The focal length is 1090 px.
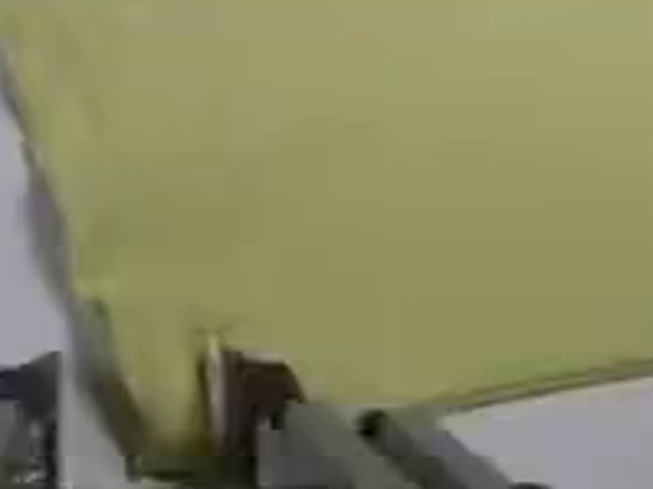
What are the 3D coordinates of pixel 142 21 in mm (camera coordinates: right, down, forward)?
(-72, -88, 420)

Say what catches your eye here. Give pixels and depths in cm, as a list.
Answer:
- T-shirt (566, 70): 41.5 cm

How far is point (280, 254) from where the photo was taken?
1.008 feet

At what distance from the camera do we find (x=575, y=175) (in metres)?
0.355

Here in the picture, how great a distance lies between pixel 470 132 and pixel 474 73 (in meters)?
0.045

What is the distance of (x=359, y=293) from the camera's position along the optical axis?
299mm

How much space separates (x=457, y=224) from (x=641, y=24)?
0.563 feet

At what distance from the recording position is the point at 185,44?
16.01 inches

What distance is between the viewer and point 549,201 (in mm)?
342

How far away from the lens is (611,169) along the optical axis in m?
0.361

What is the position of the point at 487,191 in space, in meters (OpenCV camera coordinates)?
(0.046, -0.017, 0.344)

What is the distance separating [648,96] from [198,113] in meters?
0.156

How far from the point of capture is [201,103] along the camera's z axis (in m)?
0.368

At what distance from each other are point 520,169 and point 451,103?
0.042 meters

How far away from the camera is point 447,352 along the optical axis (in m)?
0.285
